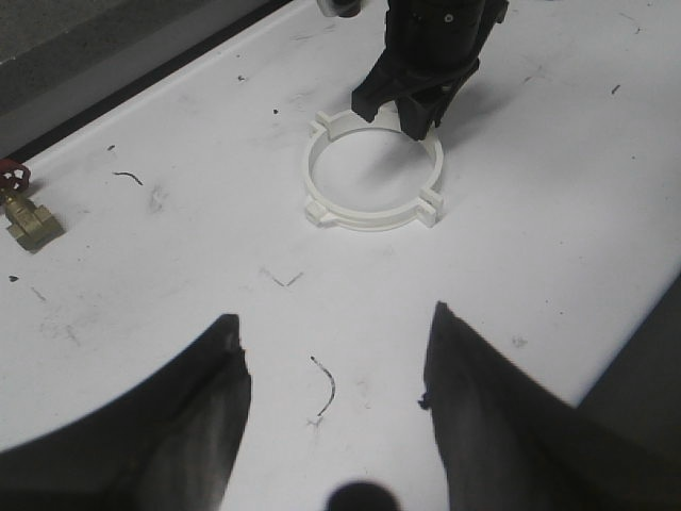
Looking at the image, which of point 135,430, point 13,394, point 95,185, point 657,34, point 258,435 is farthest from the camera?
point 657,34

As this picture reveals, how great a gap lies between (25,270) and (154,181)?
0.414ft

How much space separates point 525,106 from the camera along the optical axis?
50.0 centimetres

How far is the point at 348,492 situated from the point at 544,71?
42.7 cm

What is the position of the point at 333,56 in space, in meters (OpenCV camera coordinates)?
(-0.008, -0.186, 0.556)

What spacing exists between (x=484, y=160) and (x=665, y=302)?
0.179m

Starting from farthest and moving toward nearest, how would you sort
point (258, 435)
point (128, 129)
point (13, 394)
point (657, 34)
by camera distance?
point (657, 34) > point (128, 129) > point (13, 394) > point (258, 435)

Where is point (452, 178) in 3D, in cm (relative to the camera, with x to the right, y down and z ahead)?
(9.8, -4.7, 45.9)

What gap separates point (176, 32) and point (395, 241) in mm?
320

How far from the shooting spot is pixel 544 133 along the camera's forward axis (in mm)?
481

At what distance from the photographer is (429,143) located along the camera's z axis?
46.9 centimetres

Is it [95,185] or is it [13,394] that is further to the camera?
[95,185]

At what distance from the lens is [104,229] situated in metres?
0.448

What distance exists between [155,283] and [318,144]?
18.5cm

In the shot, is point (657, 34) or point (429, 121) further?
point (657, 34)

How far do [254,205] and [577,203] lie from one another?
27.2cm

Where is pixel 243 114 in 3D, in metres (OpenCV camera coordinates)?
(-0.097, -0.116, 0.516)

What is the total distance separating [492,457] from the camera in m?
0.085

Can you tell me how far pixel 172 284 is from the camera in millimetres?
416

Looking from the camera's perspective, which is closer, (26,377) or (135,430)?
(135,430)

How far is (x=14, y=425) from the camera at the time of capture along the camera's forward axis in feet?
1.188

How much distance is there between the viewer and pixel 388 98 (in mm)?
372

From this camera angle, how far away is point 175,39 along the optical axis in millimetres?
542
